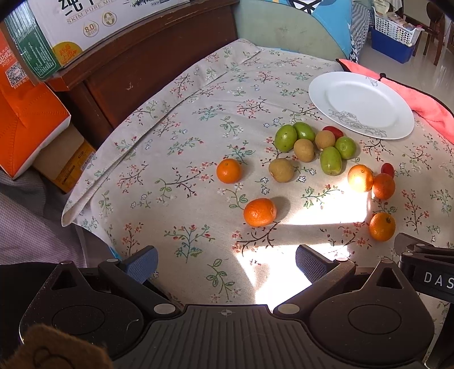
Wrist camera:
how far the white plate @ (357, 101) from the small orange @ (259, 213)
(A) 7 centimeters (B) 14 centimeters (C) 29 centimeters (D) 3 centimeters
C

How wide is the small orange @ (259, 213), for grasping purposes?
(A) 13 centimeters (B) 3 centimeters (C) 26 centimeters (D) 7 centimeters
B

